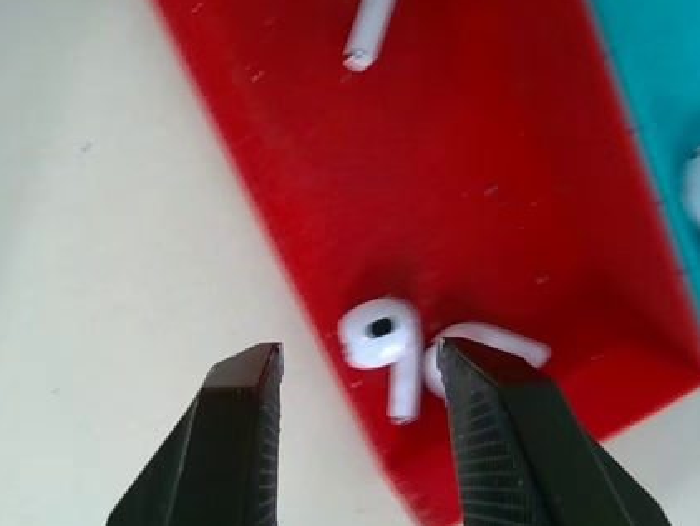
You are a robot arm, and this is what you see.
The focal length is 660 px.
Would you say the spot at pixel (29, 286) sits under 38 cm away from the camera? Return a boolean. true
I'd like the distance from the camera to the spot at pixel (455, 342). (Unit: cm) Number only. 9.7
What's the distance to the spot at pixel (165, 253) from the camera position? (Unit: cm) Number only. 15.6
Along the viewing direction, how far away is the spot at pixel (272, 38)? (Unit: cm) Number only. 15.1
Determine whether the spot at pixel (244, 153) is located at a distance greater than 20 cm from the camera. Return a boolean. false
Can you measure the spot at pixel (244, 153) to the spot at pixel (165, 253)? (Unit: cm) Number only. 3.0
